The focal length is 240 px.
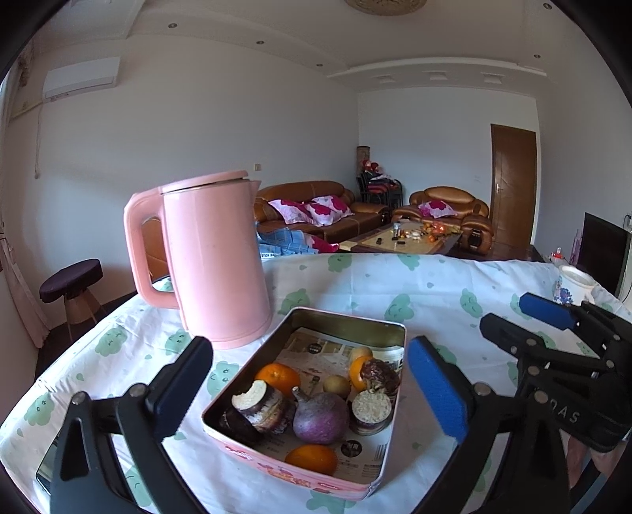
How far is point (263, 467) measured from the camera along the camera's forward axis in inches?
5.60

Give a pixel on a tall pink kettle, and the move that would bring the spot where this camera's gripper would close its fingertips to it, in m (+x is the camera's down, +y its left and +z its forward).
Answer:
(215, 261), offset (-0.046, 0.114, 0.149)

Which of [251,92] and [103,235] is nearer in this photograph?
[103,235]

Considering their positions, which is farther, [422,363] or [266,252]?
[266,252]

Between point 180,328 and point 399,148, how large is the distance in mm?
4555

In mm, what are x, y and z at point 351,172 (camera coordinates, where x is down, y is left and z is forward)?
(-1822, -781, 4165)

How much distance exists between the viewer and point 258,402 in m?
0.168

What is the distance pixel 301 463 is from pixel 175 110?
9.030 feet

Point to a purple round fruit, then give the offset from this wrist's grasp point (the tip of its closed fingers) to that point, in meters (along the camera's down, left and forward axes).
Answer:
(320, 417), offset (0.080, -0.009, 0.033)

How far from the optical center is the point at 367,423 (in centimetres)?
16.6

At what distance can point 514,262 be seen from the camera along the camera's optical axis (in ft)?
1.269

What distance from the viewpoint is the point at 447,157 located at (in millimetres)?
3317

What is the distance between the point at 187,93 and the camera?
1786 millimetres

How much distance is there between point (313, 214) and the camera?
2641 millimetres

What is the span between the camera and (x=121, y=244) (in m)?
1.718

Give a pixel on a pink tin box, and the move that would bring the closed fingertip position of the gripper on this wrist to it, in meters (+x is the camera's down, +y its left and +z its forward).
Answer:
[290, 473], offset (0.110, 0.013, -0.003)

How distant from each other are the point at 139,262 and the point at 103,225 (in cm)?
208.9

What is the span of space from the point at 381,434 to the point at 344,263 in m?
0.305

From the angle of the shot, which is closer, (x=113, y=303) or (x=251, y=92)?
(x=113, y=303)

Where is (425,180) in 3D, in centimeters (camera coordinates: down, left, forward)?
(-158.3, -204.8, 370.0)
